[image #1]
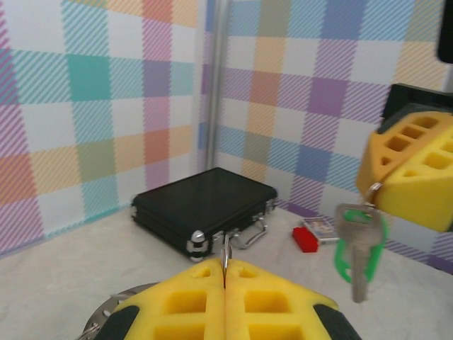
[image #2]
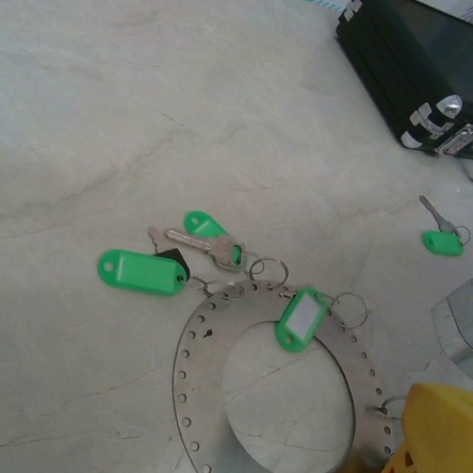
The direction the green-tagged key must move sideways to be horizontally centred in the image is right.
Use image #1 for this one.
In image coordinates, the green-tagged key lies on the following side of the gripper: right.
